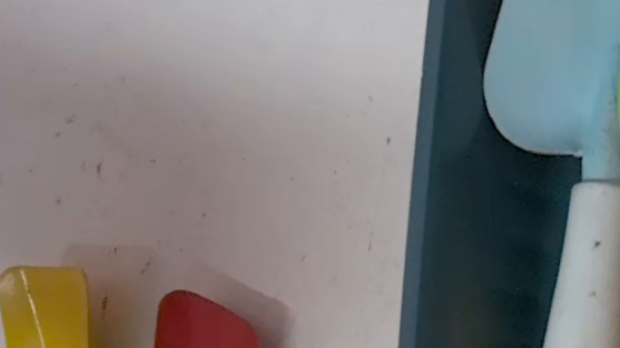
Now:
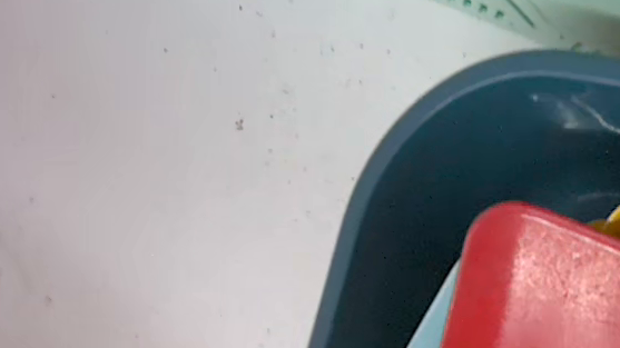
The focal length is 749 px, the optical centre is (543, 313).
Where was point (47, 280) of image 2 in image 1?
[149, 144]
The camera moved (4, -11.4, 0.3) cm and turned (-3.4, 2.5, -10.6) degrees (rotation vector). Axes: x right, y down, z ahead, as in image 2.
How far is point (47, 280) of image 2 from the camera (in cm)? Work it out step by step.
Match in image 1: (149, 144)
Lens distortion: small, but non-square pixels can throw off triangulation
Depth by eye ≈ 33.2 cm
